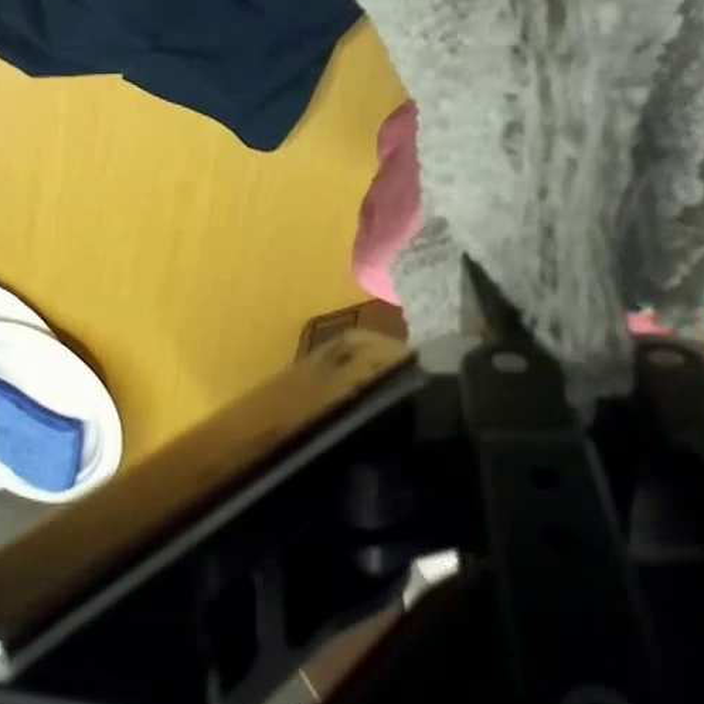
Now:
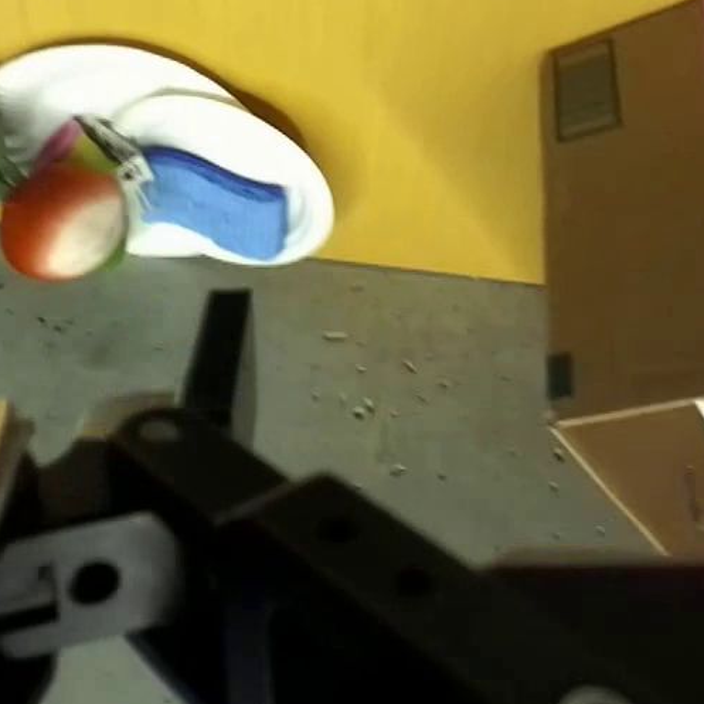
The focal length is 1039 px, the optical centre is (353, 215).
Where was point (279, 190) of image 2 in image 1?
[78, 424]
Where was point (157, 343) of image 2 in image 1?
out of view
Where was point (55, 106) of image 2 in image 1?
out of view
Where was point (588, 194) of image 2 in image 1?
hidden
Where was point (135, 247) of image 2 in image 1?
out of view
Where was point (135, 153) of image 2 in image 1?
out of view
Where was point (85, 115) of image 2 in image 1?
out of view
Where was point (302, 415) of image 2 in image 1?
hidden
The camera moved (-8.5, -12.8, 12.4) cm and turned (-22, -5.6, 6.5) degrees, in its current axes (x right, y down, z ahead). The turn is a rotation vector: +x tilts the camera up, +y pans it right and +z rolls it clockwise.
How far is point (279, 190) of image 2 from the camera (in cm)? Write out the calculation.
Same point in image 1: (78, 424)
Lens distortion: small
With the camera's turn undone = (78, 424) rotated by (22, 5.6, -6.5) degrees = (189, 44)
Parallax in y = 44 - 190 = -146 px
Pixels from centre = 44 - 215 = -171 px
Depth = (focal length * move down - pixels from centre * move ahead) / parallax = (1039 * (-12.8) - (-171) * 12.4) / (-146) = (-13299.2 - (-2120.4)) / (-146) = -11178.8 / (-146) = 76.6 cm
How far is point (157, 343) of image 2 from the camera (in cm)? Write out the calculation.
Same point in image 1: out of view, so can't triangulate
Estimated depth ≈ 79.5 cm
